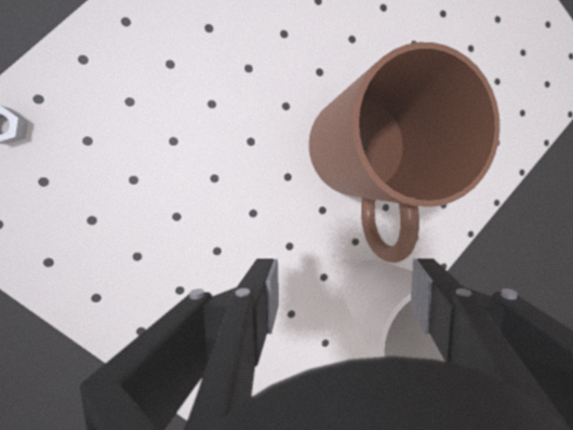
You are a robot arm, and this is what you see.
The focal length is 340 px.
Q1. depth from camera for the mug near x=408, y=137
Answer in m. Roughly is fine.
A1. 0.24 m

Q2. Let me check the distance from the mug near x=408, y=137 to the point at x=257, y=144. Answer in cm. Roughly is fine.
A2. 11 cm

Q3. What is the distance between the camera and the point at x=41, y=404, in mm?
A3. 244 mm

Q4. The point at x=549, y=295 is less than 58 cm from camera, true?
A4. yep

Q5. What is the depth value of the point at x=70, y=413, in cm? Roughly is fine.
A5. 25 cm

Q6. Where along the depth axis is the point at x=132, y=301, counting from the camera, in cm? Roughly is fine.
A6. 24 cm

